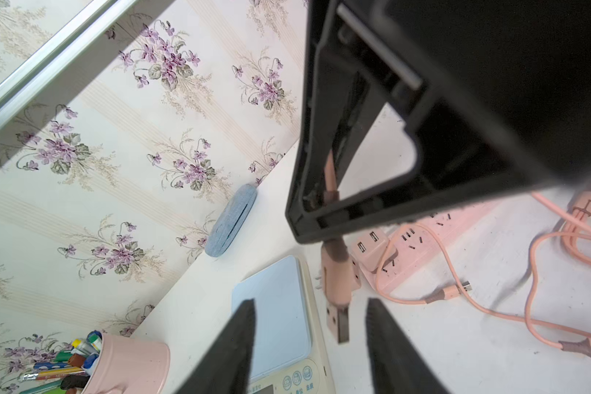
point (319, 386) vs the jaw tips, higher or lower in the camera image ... Lower.
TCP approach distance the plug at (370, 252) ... 5.6in.
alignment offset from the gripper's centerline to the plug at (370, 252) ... Right 2.5in / down 4.2in.
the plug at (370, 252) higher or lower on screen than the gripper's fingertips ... Higher.
